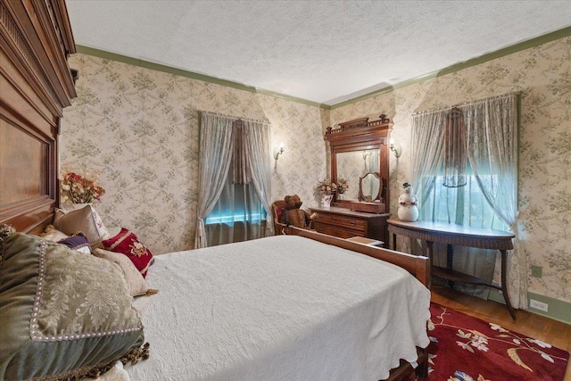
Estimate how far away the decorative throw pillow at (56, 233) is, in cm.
132.7
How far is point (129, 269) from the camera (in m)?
1.255
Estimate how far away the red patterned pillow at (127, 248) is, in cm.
148.2
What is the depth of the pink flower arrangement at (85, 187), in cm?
220.9
